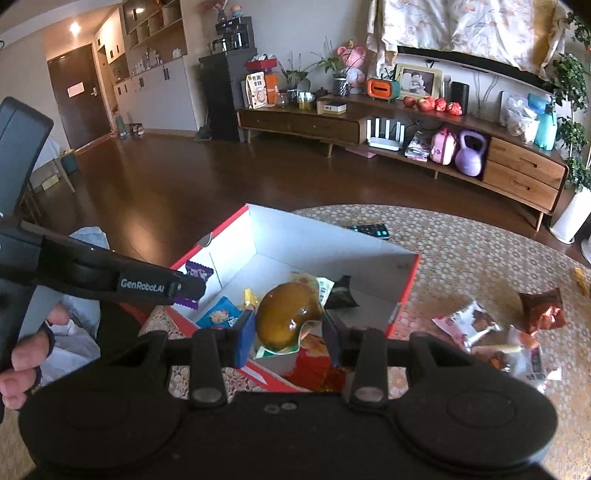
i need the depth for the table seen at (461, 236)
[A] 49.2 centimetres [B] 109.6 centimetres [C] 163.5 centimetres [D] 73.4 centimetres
[A] 49.2 centimetres
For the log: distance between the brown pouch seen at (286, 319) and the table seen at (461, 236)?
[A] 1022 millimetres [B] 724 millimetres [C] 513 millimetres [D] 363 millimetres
[C] 513 millimetres
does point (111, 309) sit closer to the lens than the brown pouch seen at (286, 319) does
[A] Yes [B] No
[B] No
